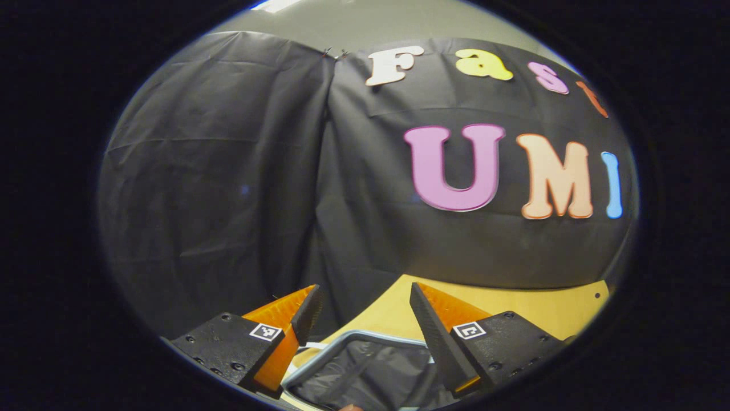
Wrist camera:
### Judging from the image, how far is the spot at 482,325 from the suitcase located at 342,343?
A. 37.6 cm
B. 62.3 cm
A. 37.6 cm

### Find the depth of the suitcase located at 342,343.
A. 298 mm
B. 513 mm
A. 298 mm

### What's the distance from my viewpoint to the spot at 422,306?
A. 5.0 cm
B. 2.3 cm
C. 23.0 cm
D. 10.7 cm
D. 10.7 cm

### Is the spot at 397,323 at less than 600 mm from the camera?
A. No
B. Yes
B. Yes

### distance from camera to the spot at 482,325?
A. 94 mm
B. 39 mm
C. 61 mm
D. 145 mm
C. 61 mm

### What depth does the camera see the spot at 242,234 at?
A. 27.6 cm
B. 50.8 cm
B. 50.8 cm

